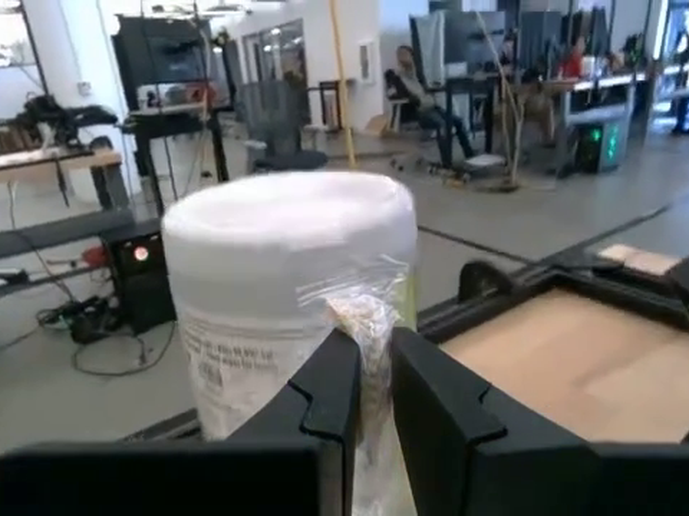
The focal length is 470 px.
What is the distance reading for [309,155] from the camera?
3616 millimetres

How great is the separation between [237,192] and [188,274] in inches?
2.04

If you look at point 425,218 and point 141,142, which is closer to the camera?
point 141,142

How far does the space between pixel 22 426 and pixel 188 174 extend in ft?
6.414

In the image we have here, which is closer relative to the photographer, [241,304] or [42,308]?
[241,304]

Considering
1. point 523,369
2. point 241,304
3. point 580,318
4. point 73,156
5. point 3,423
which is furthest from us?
point 73,156

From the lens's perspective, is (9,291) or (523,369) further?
(9,291)

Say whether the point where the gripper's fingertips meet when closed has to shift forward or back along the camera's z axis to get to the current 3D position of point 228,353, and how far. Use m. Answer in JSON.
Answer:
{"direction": "forward", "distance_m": 0.057}

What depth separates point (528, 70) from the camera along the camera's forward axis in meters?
4.077

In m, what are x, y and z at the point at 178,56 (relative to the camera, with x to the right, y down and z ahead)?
(-1.002, -1.216, 2.766)

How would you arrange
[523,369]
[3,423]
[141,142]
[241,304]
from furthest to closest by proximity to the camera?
[141,142] → [3,423] → [523,369] → [241,304]

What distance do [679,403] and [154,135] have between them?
9.610 ft

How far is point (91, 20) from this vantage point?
324.8 cm

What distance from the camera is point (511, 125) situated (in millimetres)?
4294

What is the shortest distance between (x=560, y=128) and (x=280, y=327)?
4.542 m

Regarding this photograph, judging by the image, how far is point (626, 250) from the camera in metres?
0.644

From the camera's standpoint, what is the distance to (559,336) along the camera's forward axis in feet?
1.531

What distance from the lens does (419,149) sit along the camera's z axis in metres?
5.212

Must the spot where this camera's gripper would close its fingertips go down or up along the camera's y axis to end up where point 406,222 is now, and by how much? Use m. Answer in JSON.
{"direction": "up", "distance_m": 0.033}

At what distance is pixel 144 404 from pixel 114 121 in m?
1.640

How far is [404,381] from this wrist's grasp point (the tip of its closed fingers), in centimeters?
2.2

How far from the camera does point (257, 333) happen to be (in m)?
0.160

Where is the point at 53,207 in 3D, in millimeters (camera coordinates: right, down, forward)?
(-1693, -297, 2634)

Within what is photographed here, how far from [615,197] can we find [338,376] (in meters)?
4.166

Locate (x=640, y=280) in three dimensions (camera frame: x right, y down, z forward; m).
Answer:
(0.334, 0.025, 0.531)

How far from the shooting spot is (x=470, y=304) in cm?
50.5

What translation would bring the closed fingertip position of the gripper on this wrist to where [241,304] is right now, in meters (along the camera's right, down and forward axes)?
(-0.042, -0.004, 0.048)
